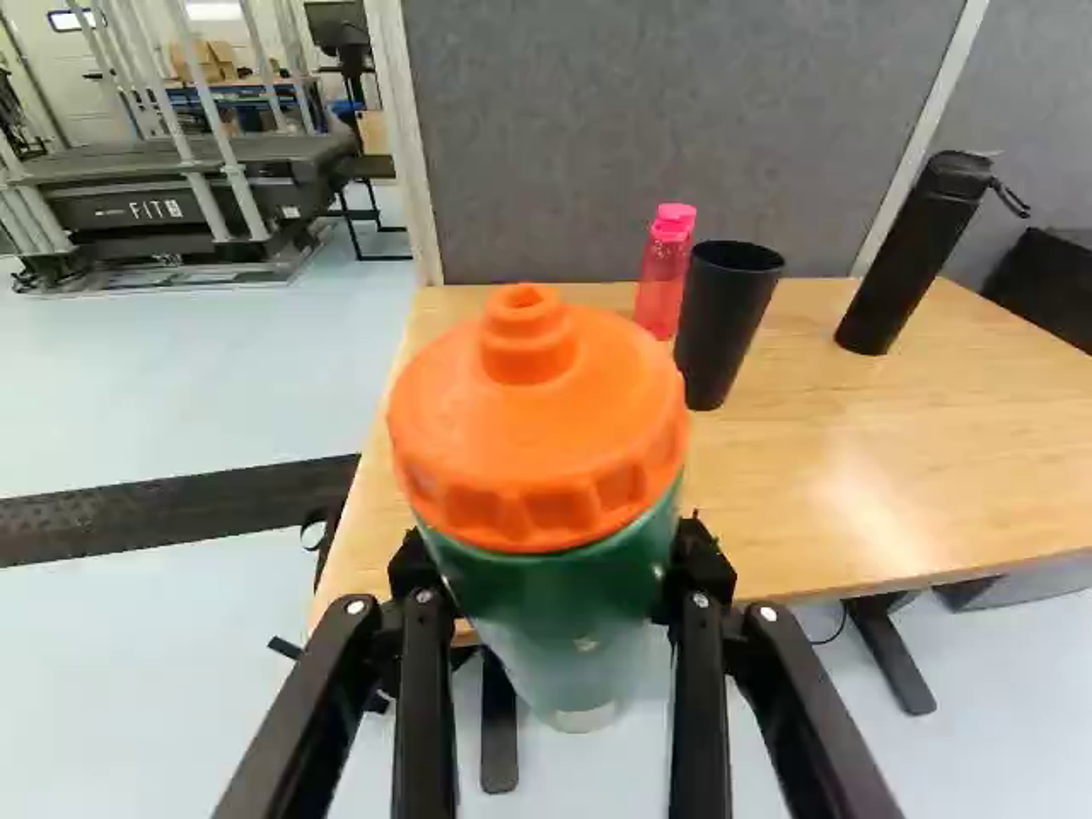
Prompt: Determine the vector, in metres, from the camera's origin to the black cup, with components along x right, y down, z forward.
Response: [0.157, -0.135, 0.365]

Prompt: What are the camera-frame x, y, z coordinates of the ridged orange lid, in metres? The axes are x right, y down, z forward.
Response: [-0.005, -0.001, 0.076]

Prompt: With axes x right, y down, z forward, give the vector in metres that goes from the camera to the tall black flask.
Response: [0.444, -0.258, 0.457]

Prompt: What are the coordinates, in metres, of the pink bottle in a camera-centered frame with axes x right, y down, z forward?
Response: [0.134, -0.212, 0.517]

